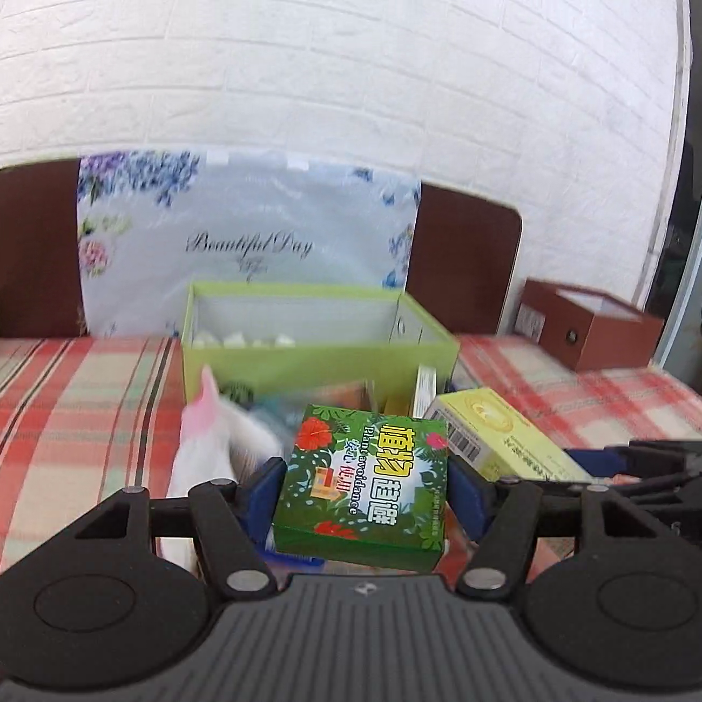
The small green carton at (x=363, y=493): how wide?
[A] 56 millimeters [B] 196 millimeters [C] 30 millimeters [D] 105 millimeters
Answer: A
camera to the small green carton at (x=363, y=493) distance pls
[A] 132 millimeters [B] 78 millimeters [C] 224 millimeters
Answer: A
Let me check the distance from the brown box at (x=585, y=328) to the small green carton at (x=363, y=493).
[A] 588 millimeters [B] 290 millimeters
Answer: A
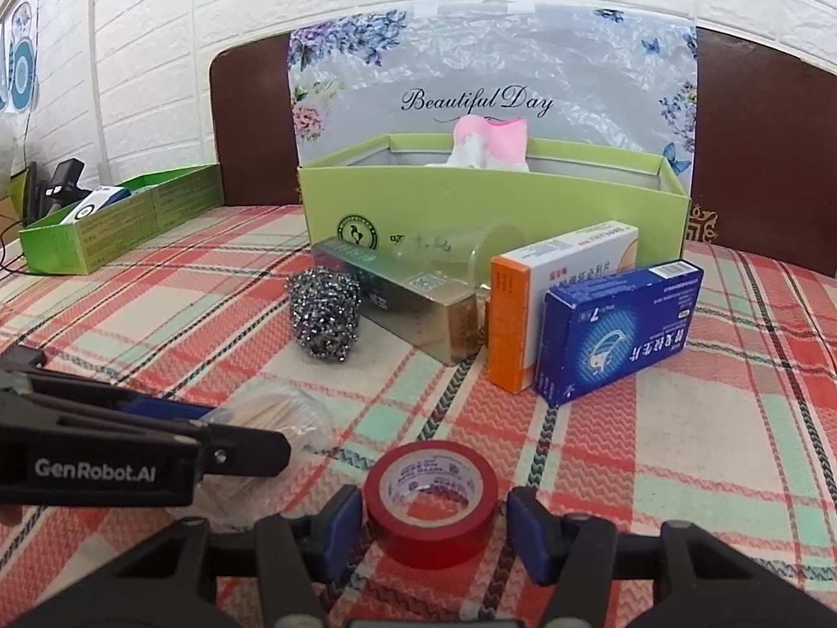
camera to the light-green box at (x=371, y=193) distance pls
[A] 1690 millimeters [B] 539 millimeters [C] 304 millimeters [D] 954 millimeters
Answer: C
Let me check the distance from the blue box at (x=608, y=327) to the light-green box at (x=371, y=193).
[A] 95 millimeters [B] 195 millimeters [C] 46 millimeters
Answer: B
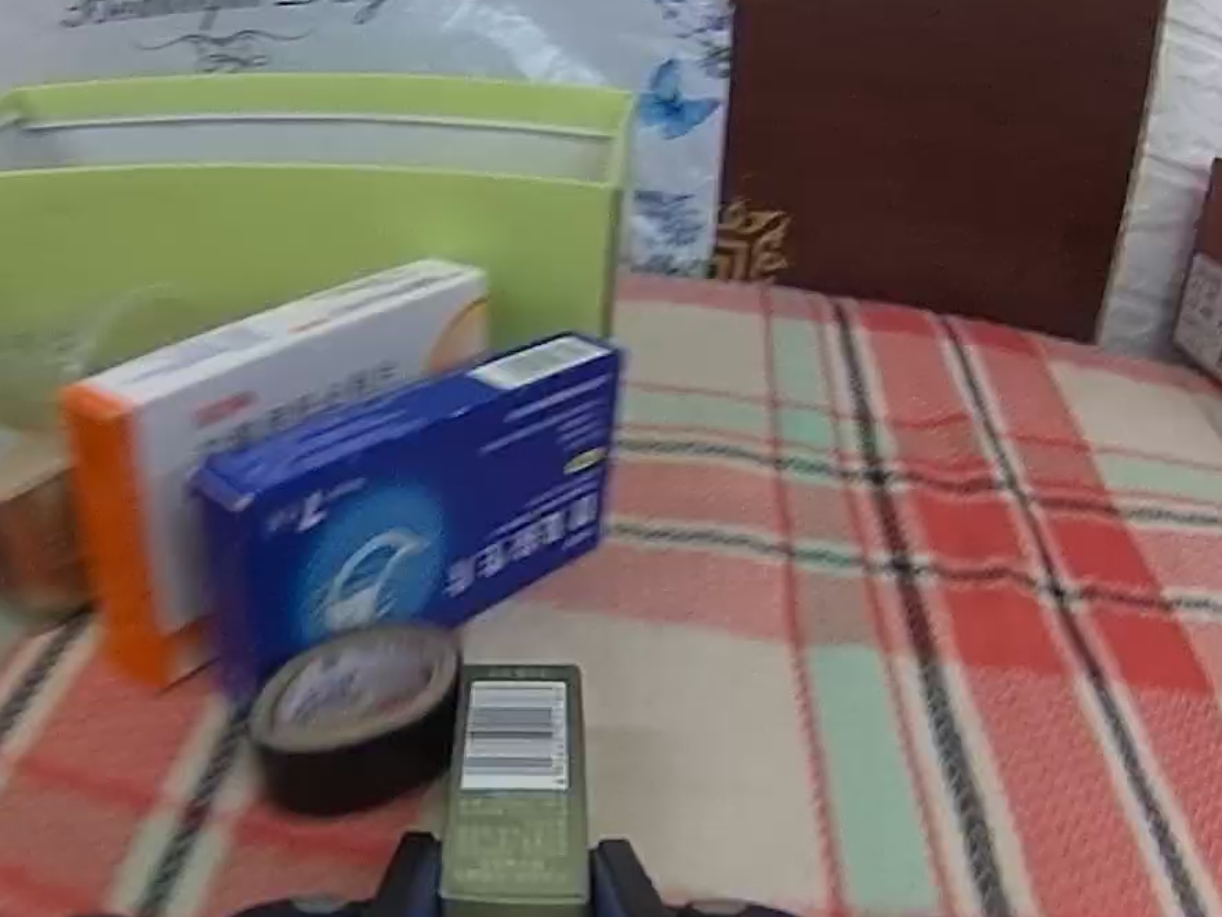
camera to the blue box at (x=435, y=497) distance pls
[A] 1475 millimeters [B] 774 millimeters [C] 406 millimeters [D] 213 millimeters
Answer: D
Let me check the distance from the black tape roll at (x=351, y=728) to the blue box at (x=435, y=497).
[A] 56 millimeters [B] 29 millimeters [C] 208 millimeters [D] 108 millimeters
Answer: A
